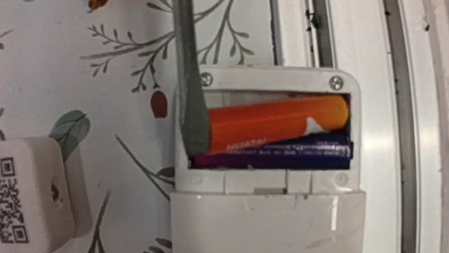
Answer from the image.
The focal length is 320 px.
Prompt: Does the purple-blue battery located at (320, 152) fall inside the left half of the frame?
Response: no

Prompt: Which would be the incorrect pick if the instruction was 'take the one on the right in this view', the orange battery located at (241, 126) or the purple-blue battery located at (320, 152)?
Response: the orange battery

